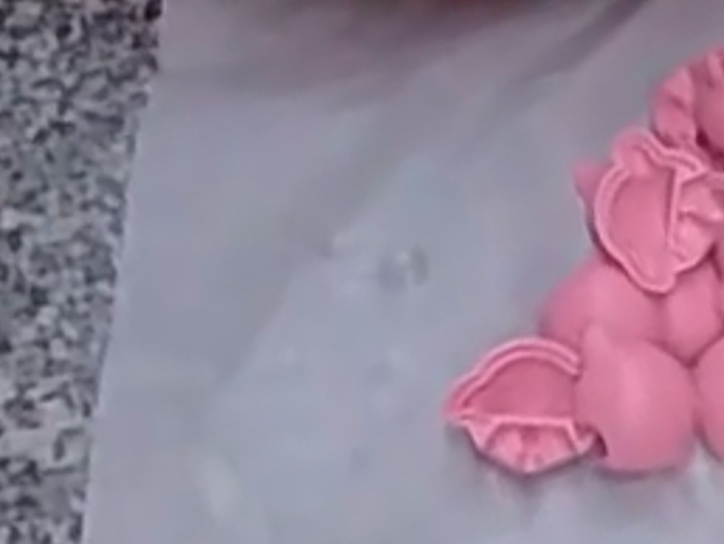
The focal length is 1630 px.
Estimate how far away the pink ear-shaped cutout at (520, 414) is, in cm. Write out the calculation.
Opposite edges: (445, 405), (577, 405)
True span ≈ 2.9 cm
Apparent span = 577 - 445 = 132 px
Depth = focal length · true span / apparent span = 1630 · 2.9 / 132 = 35.8 cm
